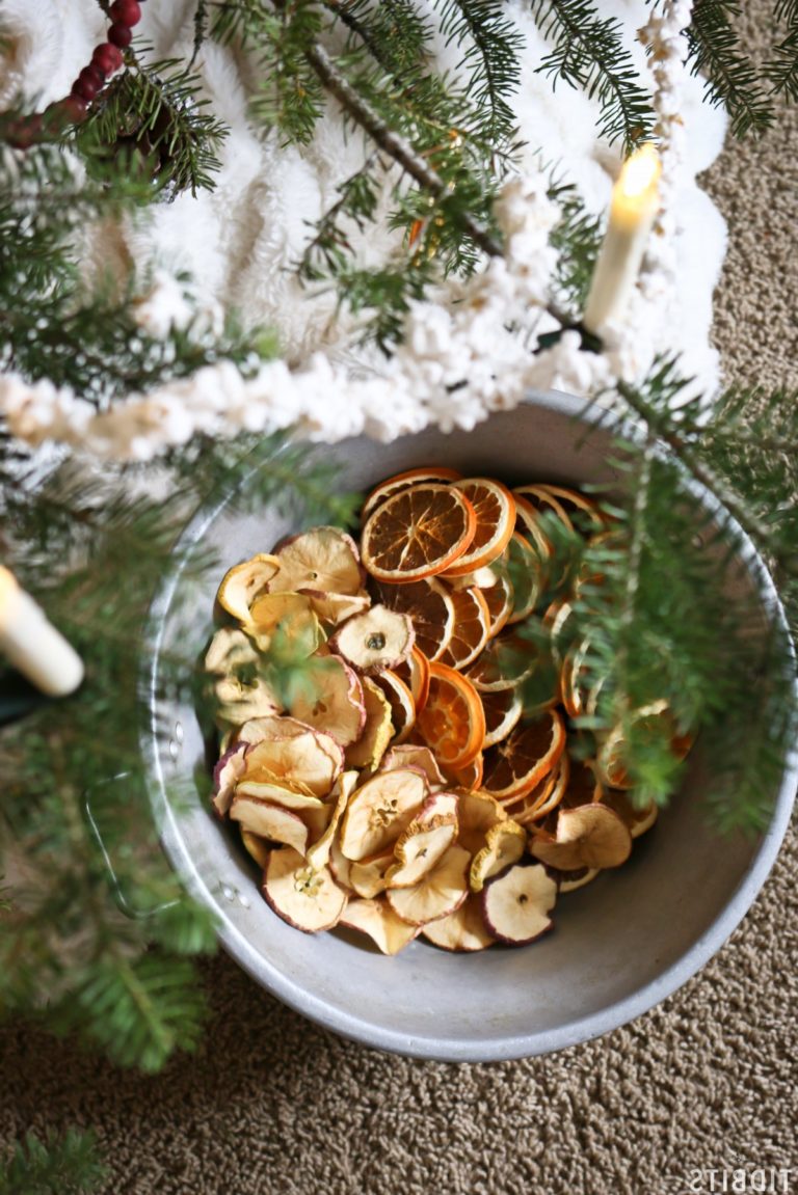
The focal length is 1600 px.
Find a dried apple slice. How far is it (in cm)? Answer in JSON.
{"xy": [584, 839], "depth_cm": 98.8}
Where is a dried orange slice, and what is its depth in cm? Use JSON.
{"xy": [418, 533], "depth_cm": 98.0}
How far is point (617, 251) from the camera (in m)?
0.685
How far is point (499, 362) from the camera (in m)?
0.679
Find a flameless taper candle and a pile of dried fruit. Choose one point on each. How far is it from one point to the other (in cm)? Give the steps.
Flameless taper candle: at (623, 237), depth ≈ 68.0 cm
Pile of dried fruit: at (414, 720), depth ≈ 99.1 cm
Offset across the image ≈ 24.4 cm
Depth offset = 99.1 − 68.0 = 31.1 cm
Straight-line distance = √(offset across the image² + depth offset²) = √(24.4² + 31.1²) = 39.5 cm
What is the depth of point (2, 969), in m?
0.685
